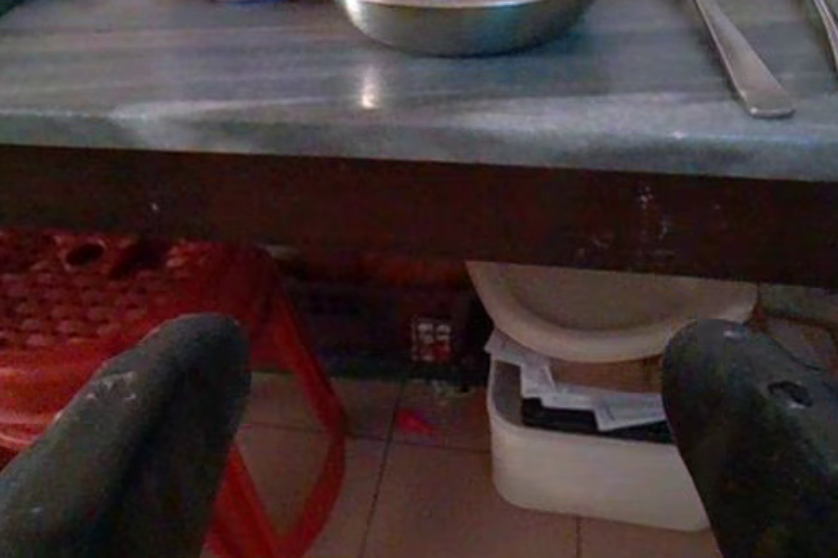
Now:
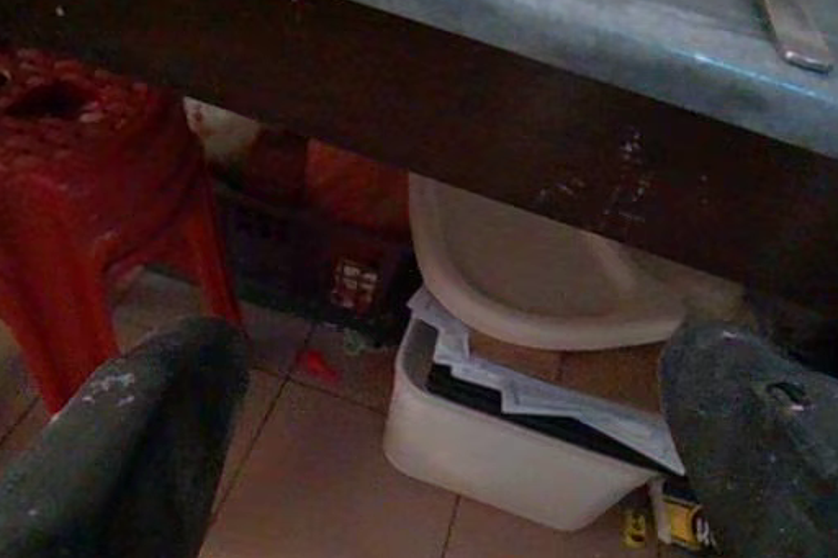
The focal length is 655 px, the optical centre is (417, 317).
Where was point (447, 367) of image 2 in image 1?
[537, 399]
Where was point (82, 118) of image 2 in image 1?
[169, 264]
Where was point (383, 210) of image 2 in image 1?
[441, 265]
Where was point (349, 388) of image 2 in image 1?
[449, 437]
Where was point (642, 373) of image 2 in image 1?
hidden
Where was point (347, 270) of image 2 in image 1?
[421, 327]
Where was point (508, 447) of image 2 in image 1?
[613, 462]
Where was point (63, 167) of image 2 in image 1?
[165, 312]
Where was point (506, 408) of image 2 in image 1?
[602, 425]
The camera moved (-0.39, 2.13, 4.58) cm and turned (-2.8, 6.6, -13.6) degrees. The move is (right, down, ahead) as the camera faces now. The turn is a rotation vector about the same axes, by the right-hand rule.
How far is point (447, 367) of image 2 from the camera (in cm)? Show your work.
Same point in image 1: (537, 399)
Lens distortion: small
Without the rotation = (537, 399) rotated by (2.8, -6.6, 13.6) degrees = (442, 383)
Disparity in y = 383 - 367 = 16 px
Pixels from centre = 383 - 317 = 66 px
Depth = (focal length * move down - pixels from centre * move ahead) / disparity = (655 * 2.13 - 66 * 4.58) / 16 = (1395.15 - 302.28) / 16 = 1092.87 / 16 = 68.3 cm
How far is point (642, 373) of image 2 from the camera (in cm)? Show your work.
Same point in image 1: hidden, so can't triangulate
Depth ≈ 71.3 cm
